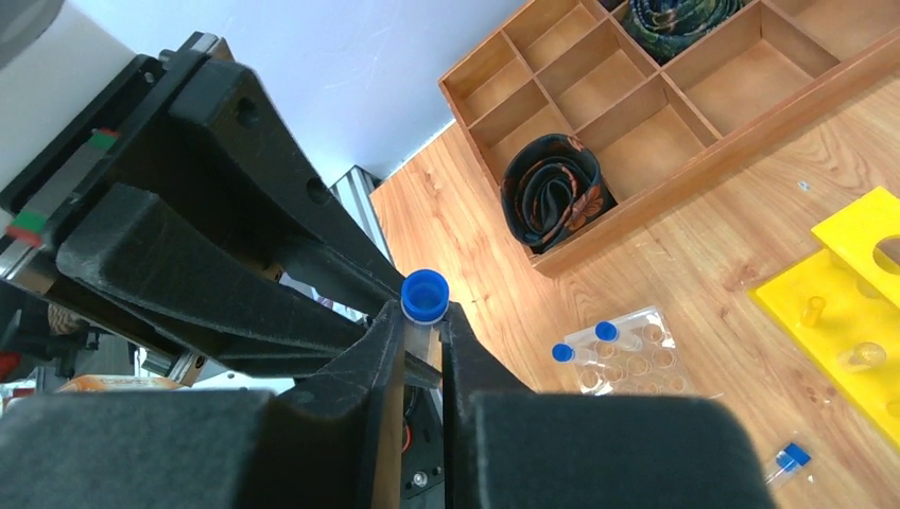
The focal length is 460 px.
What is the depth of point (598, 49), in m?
0.443
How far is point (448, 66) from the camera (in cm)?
54.6
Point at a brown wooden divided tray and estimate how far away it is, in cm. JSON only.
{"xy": [673, 121], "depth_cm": 40.2}
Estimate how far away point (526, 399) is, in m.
0.033
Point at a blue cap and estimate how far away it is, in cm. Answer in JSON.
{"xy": [422, 288], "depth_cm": 12.3}
